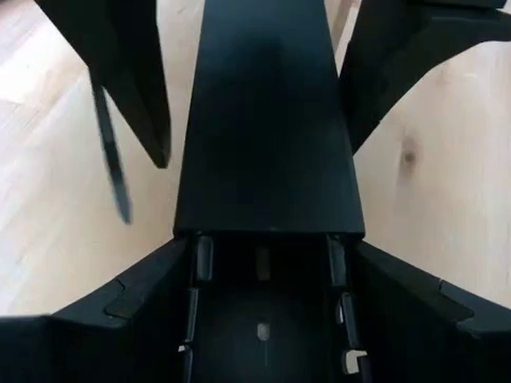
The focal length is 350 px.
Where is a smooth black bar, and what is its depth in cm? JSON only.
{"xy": [268, 182], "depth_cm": 9.4}
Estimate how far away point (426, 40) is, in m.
0.094
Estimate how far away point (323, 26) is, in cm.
12.7
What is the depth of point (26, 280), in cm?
13.5
